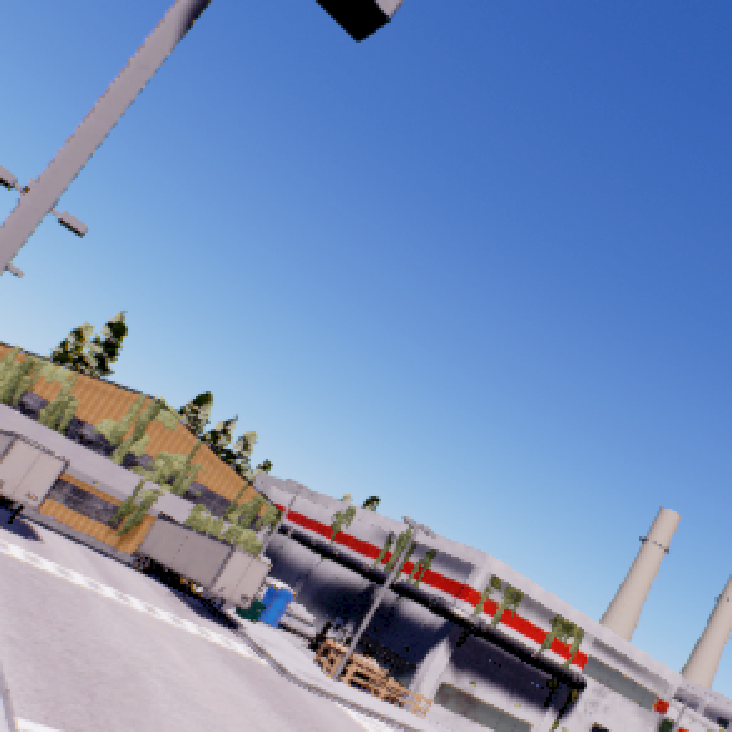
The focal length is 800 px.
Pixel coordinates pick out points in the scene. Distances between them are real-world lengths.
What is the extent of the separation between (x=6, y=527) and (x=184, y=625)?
404 inches

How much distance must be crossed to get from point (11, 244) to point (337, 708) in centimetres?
3583

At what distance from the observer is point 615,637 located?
2201 inches

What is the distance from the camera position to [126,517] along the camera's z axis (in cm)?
5927

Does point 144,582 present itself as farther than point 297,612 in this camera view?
No

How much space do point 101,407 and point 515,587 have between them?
30.3 meters

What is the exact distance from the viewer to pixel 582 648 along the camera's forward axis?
54584mm

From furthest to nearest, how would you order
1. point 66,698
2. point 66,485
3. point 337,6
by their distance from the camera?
point 66,485 → point 66,698 → point 337,6

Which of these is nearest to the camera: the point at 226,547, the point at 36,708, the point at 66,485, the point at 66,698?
the point at 36,708

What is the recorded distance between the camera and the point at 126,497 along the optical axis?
59282 mm

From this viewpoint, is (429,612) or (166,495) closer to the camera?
(429,612)

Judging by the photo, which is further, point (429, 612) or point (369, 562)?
point (369, 562)

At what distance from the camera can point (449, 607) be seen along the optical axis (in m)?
49.7

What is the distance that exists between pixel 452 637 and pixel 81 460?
27366 mm

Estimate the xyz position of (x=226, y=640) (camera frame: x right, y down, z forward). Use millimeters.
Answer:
(-6748, 14297, 42065)

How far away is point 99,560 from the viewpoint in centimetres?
4849

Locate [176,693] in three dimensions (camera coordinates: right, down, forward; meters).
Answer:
(-5.70, 10.44, 25.98)

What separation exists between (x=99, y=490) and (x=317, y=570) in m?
19.3

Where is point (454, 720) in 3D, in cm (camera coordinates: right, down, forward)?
(591, 2340, 5027)

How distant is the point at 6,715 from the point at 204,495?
44682 millimetres

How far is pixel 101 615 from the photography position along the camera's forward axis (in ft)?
107

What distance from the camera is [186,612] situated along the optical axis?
4485 centimetres

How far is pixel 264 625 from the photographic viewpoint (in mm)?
56826
